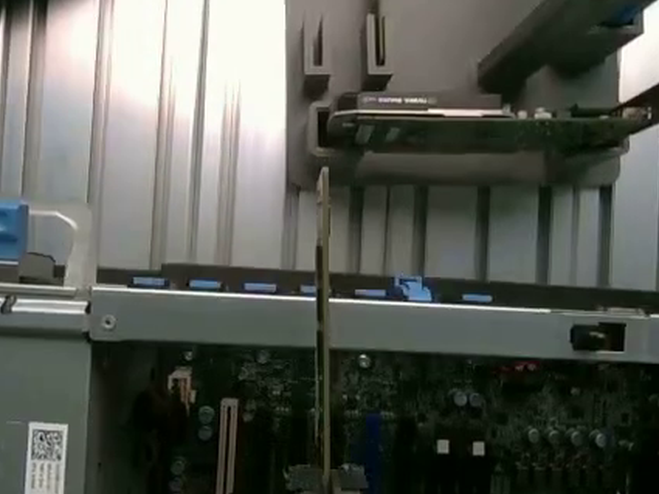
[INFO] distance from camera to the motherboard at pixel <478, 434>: 358 millimetres
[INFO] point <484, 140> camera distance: 339 millimetres
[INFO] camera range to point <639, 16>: 356 millimetres
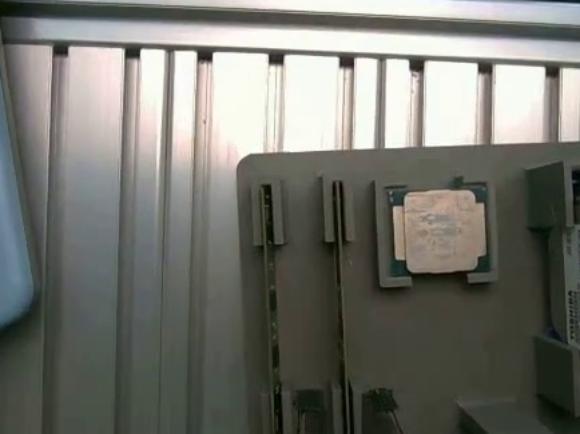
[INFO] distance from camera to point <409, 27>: 301 millimetres
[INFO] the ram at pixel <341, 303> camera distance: 260 millimetres
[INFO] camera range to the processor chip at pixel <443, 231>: 273 millimetres
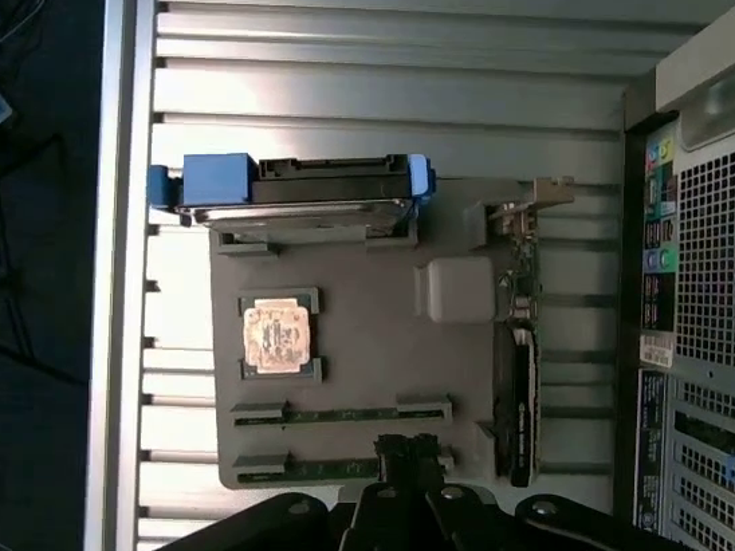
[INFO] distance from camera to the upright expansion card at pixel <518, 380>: 289 millimetres
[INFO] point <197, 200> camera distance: 213 millimetres
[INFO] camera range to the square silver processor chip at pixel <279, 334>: 348 millimetres
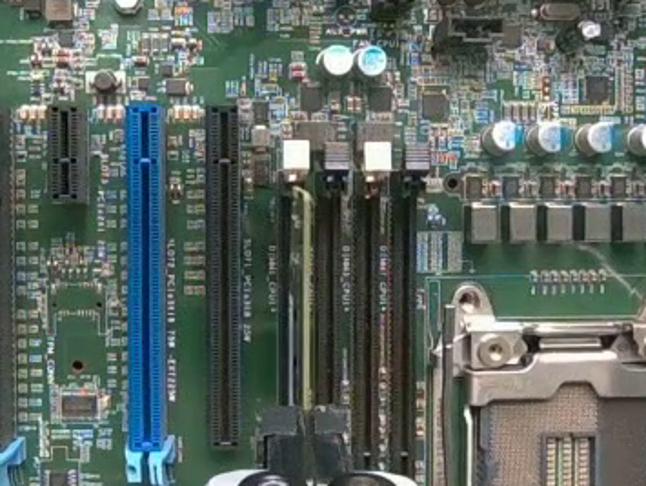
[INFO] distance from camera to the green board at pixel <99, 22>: 185 millimetres
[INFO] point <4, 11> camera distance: 182 millimetres
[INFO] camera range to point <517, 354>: 205 millimetres
